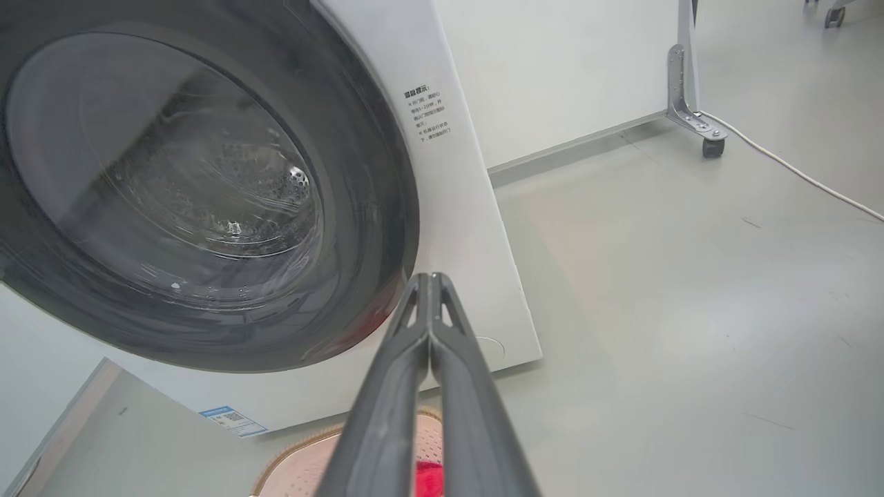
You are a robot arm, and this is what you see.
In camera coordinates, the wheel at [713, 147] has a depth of 76.8 centimetres.
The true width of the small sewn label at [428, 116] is 3.5 centimetres.
